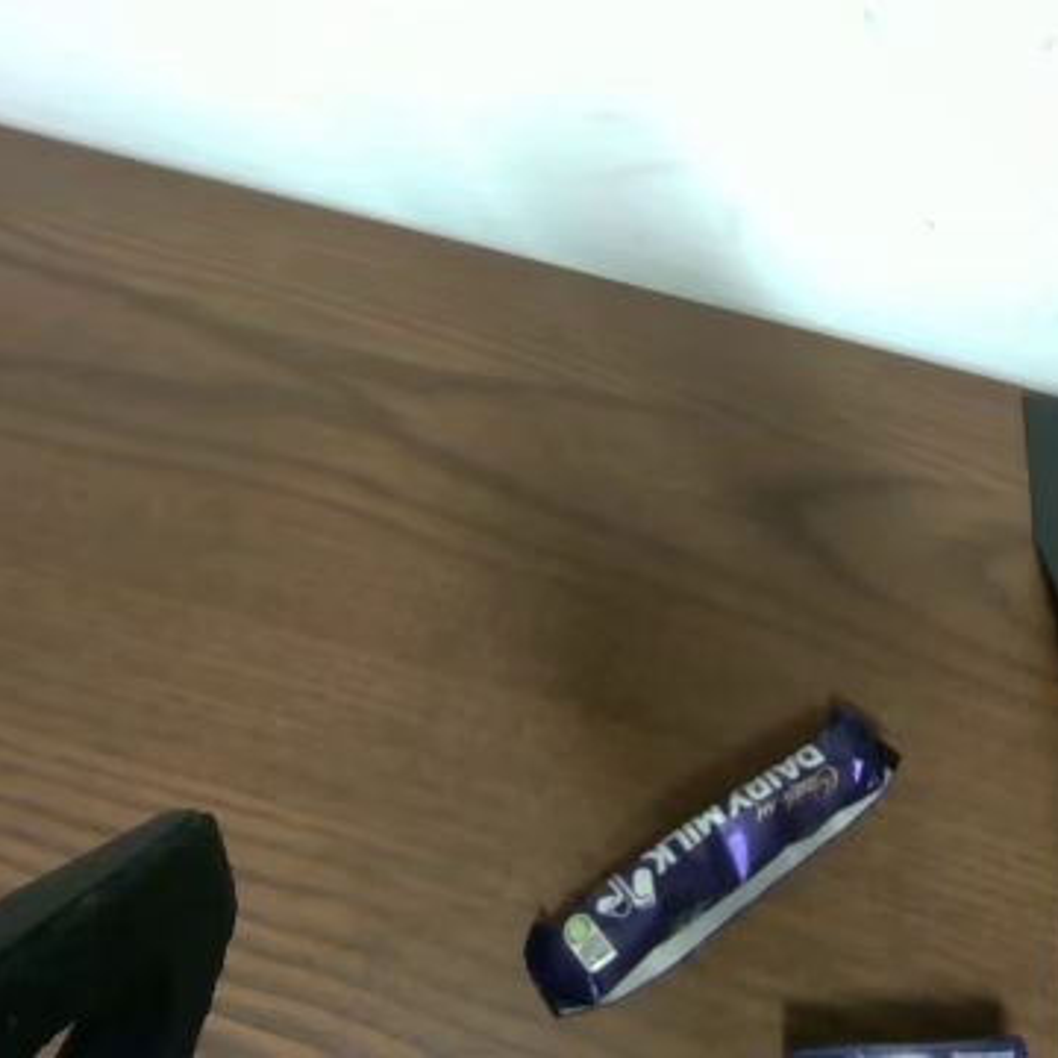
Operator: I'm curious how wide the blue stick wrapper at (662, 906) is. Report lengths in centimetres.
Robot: 3.6 centimetres
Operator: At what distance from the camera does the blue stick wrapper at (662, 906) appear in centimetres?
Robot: 31.3 centimetres
